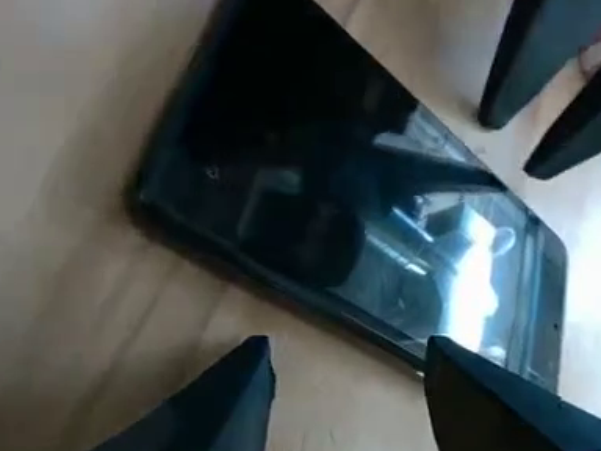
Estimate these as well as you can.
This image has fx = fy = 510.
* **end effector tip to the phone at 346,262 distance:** 23 mm
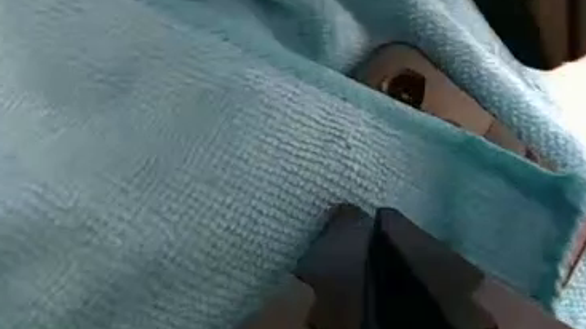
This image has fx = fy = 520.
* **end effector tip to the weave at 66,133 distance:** 74 mm
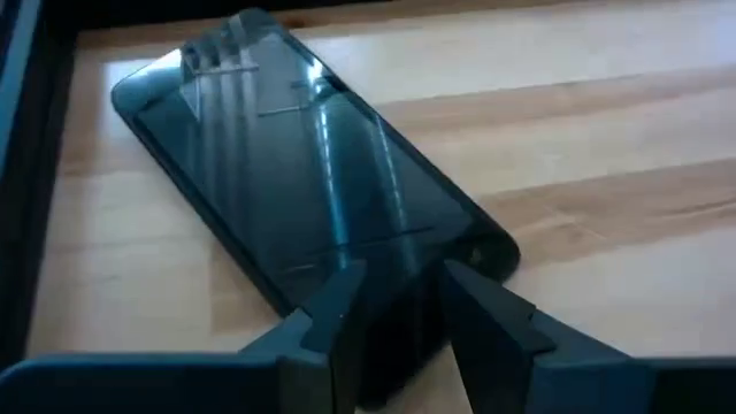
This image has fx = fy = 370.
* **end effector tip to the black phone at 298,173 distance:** 55 mm
